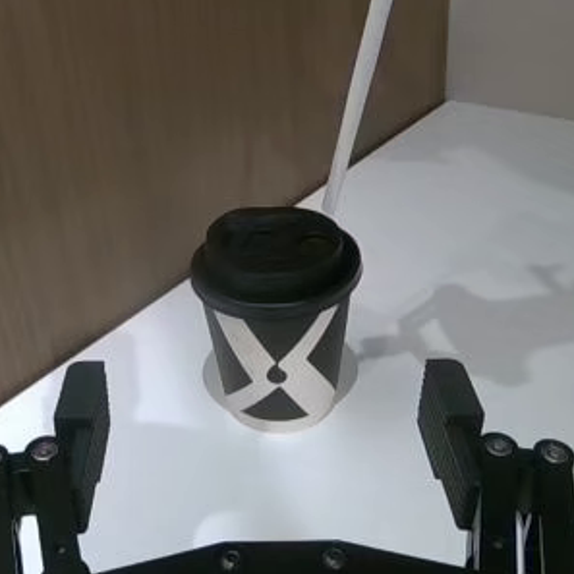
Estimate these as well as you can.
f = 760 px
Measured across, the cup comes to 7.8 centimetres.
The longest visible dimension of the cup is 12.0 centimetres.
